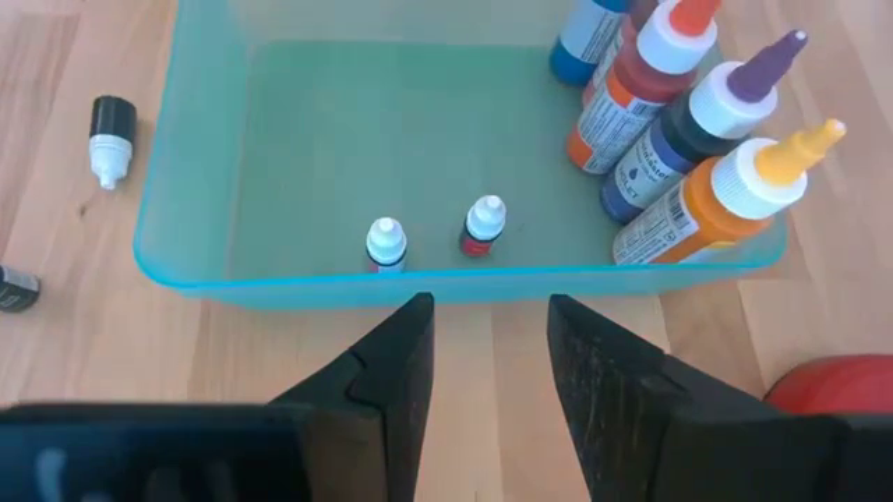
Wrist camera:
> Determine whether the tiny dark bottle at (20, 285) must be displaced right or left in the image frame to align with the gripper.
right
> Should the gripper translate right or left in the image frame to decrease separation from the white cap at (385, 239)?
left
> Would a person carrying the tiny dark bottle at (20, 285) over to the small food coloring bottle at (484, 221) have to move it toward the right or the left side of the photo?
right
